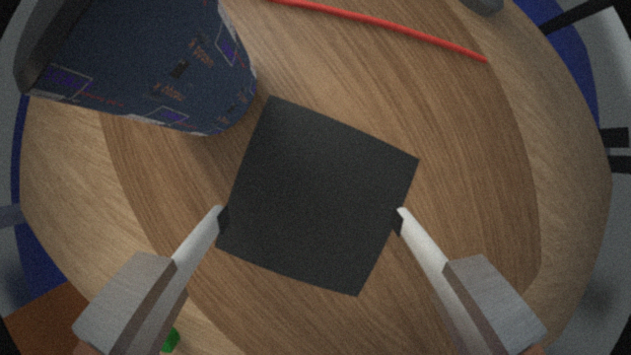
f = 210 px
(1) What's the distance to the spot at pixel x=143, y=192 from the camera position (centimeters)?
Solution: 13 cm
(2) Kindly provide the distance between the tile at x=315, y=198 and the spot at pixel x=311, y=292. Report lengths in centimeters.
Solution: 7 cm
(3) For this image, determine the depth of the tile at x=315, y=198. Report lengths in centimeters.
Solution: 13 cm
(4) The spot at pixel x=271, y=44 is how far from the can at x=143, y=65 (centimeters)?
Solution: 11 cm
(5) Depth estimate for the can at x=143, y=65, please. Report lengths in centimeters.
Solution: 4 cm
(6) Tell me how far into the scene the spot at pixel x=393, y=124 sits, measured from the camera. Report lengths in centimeters.
Solution: 13 cm
(7) Judging from the image, how far is the spot at pixel x=256, y=144 from the spot at pixel x=143, y=192 (centimeters)?
Solution: 10 cm
(8) Depth to the spot at pixel x=529, y=94, please. Report lengths in centimeters.
Solution: 14 cm
